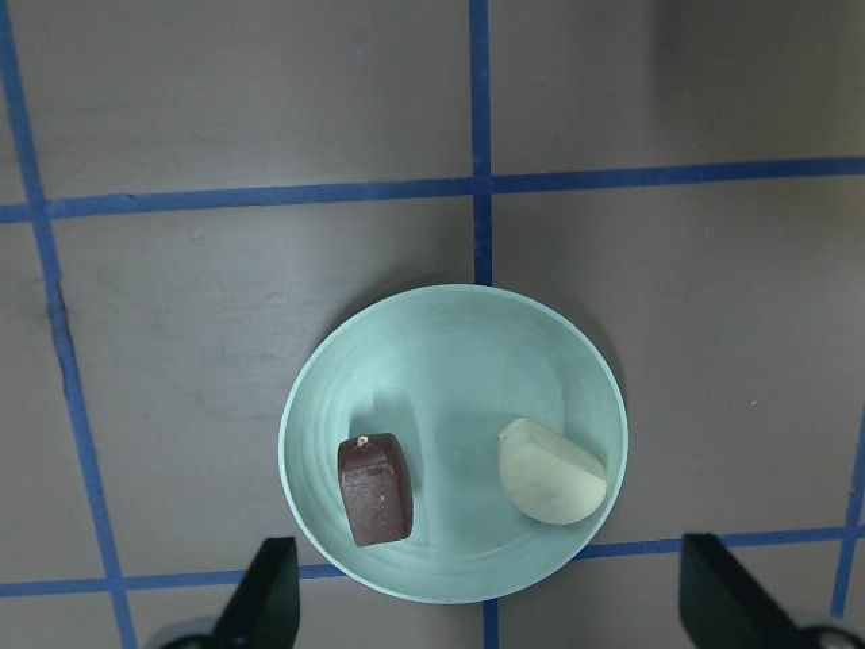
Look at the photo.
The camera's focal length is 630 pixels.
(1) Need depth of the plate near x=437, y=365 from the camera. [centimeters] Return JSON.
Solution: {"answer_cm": 36.4}
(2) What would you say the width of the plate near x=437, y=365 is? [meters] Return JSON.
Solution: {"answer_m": 0.196}
